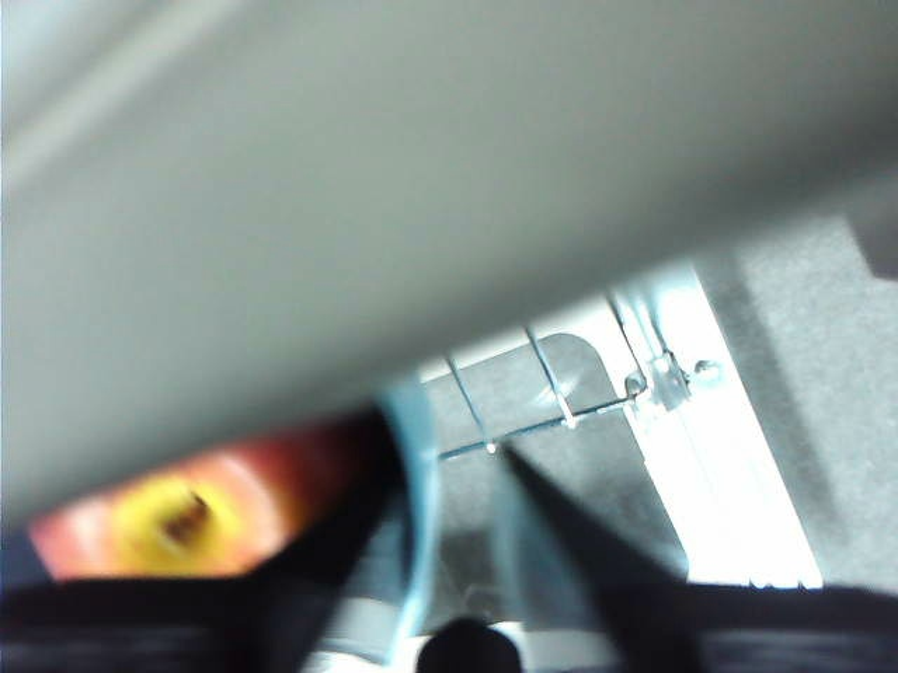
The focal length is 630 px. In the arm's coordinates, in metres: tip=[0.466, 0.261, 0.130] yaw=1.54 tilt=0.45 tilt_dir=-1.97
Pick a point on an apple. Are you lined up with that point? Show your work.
Apple: pixel (167, 516)
Going straight down, the gripper lands at: (578, 350)
Error right in the image ≈ -0.024 m
Error up in the image ≈ 0.006 m, ignoring height (the point only appears below the landing spot because of the viewpoint)
Image right, in the arm's axes = (cos(yaw), sin(yaw)) = (cos(1.54), sin(1.54)) = (0.031, 1.000)
Image up, in the arm's axes = (-sin(yaw), cos(yaw)) = (-1.000, 0.031)
Move = error right × image right + error up × image up = -0.024 × (0.031, 1.000) + 0.006 × (-1.000, 0.031) = (-0.007, -0.024) m
Goal = tip + move = (0.466, 0.261) + (-0.007, -0.024) = (0.459, 0.237) m
Distance to move = √((-0.007)² + (-0.024)²) = 0.025 m
Lined up (within 0.02 m)? 0.025 ≥ 0.02, so no
